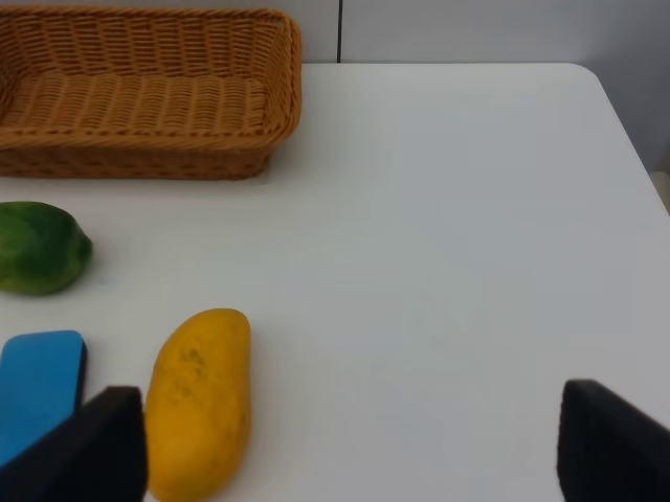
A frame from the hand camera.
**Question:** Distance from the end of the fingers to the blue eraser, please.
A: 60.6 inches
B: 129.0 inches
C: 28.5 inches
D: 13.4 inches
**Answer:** D

